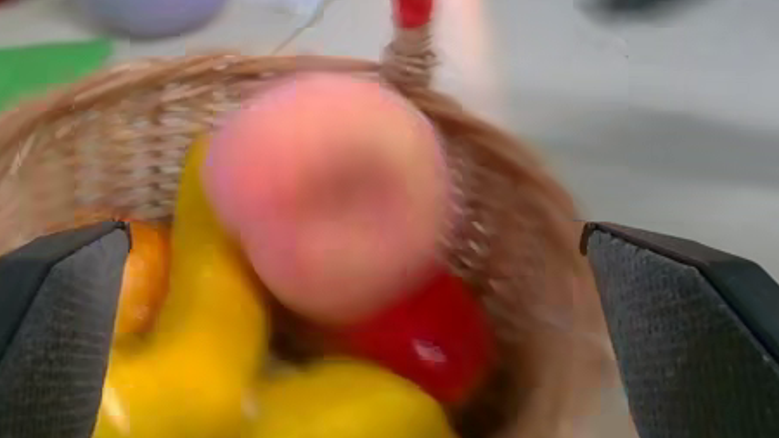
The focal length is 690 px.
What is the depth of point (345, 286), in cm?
20.4
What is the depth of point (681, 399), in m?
0.08
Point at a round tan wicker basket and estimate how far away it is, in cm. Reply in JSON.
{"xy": [94, 146], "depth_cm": 26.0}
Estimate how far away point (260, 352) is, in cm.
20.2
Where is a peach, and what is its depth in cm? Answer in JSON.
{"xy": [324, 175], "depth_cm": 19.5}
